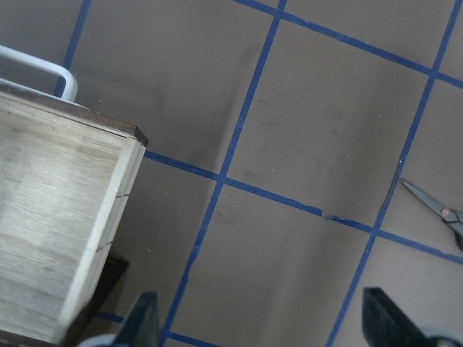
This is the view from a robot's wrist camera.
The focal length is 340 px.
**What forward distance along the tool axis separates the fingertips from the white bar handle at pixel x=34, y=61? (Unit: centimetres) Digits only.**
17.2

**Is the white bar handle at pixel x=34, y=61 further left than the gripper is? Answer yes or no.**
Yes.

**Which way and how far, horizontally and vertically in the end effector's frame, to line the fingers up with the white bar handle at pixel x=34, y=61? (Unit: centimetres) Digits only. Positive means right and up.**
-20.2, 14.8

